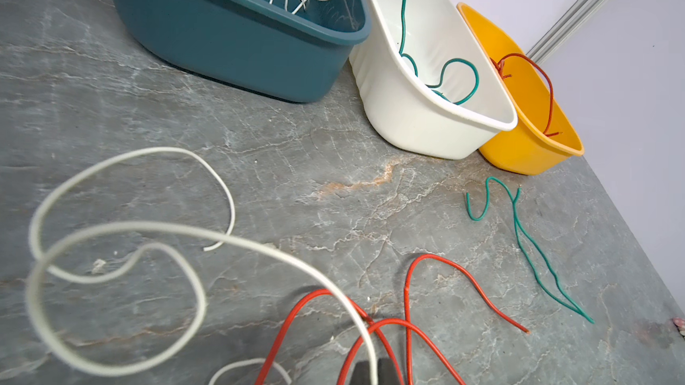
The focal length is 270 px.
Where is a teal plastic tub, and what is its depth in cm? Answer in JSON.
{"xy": [221, 33], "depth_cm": 15.5}
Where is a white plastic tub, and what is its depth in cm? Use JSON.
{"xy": [428, 126], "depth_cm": 22.8}
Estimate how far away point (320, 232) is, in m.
0.179
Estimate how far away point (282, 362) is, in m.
0.134
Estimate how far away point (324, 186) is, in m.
0.197
